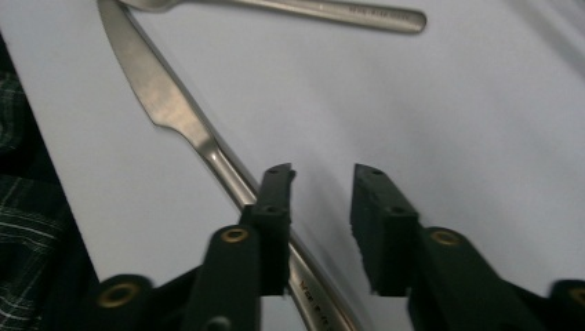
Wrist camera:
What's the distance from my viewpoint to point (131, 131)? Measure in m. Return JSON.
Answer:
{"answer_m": 0.130}
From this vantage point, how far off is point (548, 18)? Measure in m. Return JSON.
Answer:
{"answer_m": 0.139}
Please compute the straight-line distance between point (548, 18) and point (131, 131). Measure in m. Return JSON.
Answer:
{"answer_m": 0.197}
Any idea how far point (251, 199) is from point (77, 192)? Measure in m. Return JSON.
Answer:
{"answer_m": 0.074}
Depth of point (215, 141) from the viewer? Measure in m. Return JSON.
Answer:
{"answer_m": 0.121}
